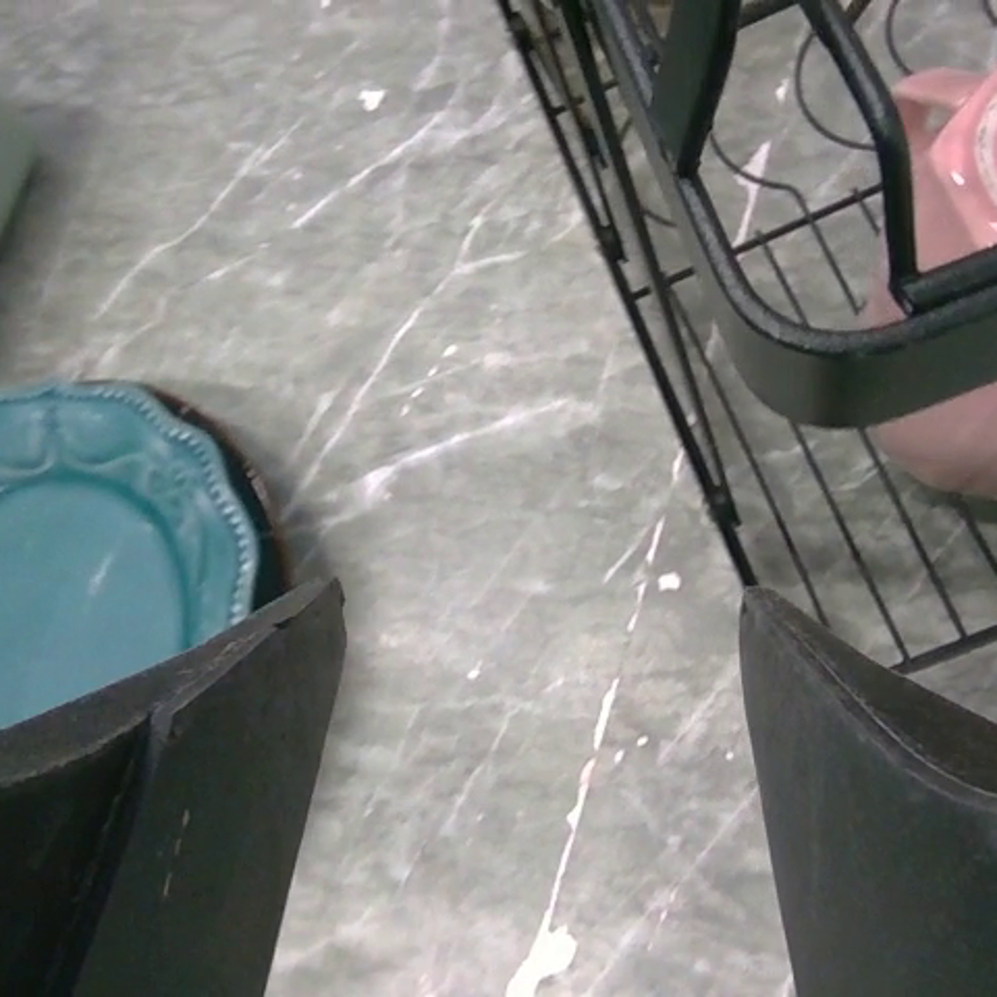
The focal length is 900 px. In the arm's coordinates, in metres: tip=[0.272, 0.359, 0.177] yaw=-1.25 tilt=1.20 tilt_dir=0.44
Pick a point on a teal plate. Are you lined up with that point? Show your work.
Teal plate: at (38, 555)
Where the gripper would land if it went straight down: (693, 697)
Error right in the image ~ -0.241 m
Error up in the image ~ 0.054 m
Image right, in the arm's axes = (cos(yaw), sin(yaw)) = (cos(-1.25), sin(-1.25)) = (0.315, -0.949)
Image up, in the arm's axes = (-sin(yaw), cos(yaw)) = (0.949, 0.315)
Move = error right * image right + error up * image up = -0.241 * (0.315, -0.949) + 0.054 * (0.949, 0.315) = (-0.025, 0.246) m
Target = tip + move = (0.272, 0.359) + (-0.025, 0.246) = (0.247, 0.605) m
Length of the move = sqrt((-0.025)**2 + 0.246**2) = 0.247 m
Lined up (within 0.02 m)? 0.247 >= 0.02, so no
